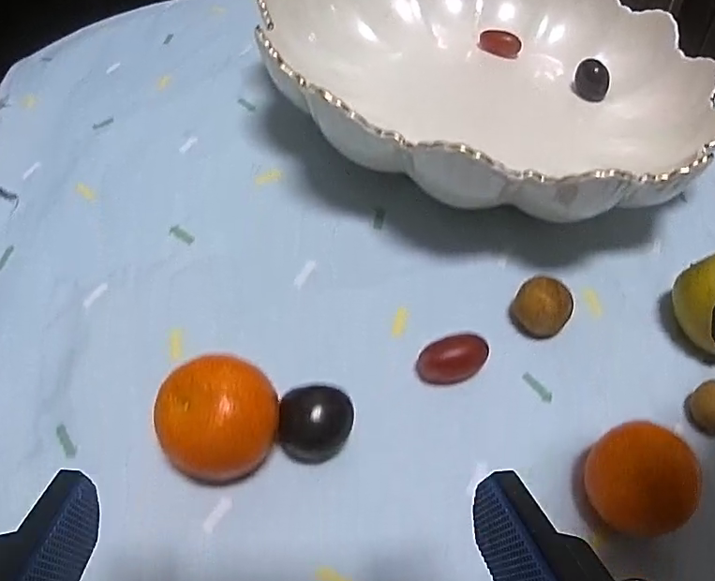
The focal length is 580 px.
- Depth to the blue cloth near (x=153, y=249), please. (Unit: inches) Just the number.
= 10.4
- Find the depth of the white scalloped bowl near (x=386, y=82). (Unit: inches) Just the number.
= 13.9
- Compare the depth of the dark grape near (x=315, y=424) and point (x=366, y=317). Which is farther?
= point (x=366, y=317)
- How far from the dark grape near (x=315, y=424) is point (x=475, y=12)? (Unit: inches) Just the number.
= 13.4
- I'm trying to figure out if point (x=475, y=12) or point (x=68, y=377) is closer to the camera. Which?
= point (x=68, y=377)
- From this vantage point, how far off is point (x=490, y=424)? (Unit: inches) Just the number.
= 8.7
